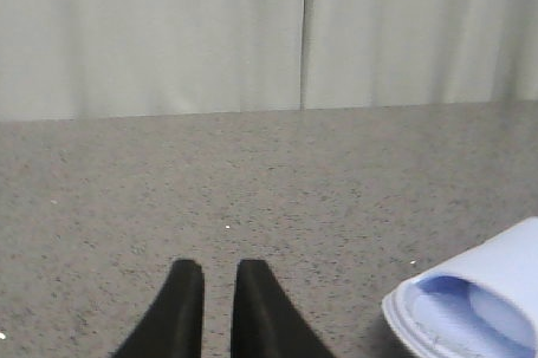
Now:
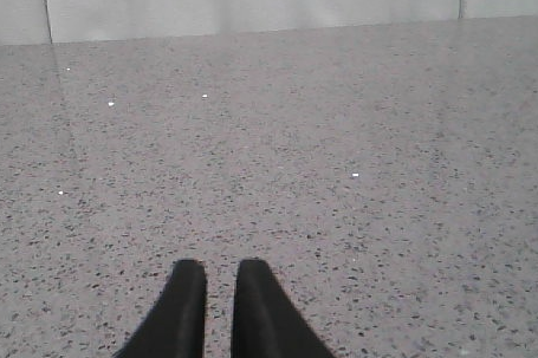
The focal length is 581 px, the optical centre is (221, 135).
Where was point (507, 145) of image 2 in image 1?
[331, 258]
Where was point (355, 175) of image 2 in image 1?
hidden
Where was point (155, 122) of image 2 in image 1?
out of view
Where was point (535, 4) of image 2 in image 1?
[363, 97]
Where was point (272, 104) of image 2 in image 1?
[122, 209]
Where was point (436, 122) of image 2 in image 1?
[273, 231]
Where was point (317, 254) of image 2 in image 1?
out of view
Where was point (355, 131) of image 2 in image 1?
[199, 243]
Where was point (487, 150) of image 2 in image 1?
[314, 264]
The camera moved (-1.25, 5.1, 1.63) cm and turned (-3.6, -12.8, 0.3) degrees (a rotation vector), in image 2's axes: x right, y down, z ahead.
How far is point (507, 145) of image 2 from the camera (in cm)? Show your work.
Match in image 1: (331, 258)
Lens distortion: small
With the camera's turn undone = (331, 258) rotated by (3.6, 12.8, -0.3) degrees = (472, 227)
Parallax in y = 227 - 145 = 82 px
Pixels from centre = 227 - 135 = 92 px
Depth = (focal length * move down - pixels from centre * move ahead) / parallax = (581 * 5.1 - 92 * 1.63) / 82 = (2963.1 - 149.96) / 82 = 2813.14 / 82 = 34.3 cm
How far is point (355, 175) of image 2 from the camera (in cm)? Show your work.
Match in image 1: hidden, so can't triangulate
Depth by eye ≈ 32.5 cm
